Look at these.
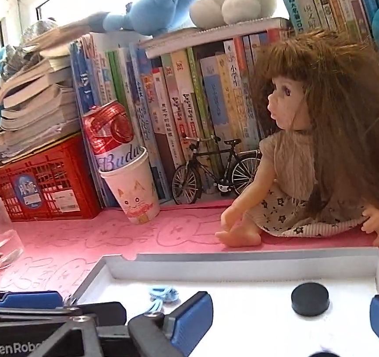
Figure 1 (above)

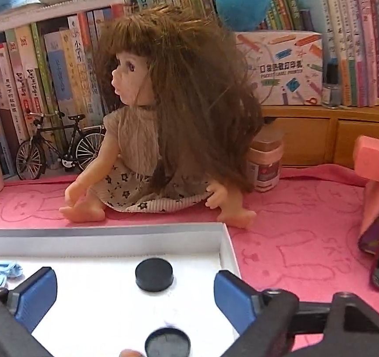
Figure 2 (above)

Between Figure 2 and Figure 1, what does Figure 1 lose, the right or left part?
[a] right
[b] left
a
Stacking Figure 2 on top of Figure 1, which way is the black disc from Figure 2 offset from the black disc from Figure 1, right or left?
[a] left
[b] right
a
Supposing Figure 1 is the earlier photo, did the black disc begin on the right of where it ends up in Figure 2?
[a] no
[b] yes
b
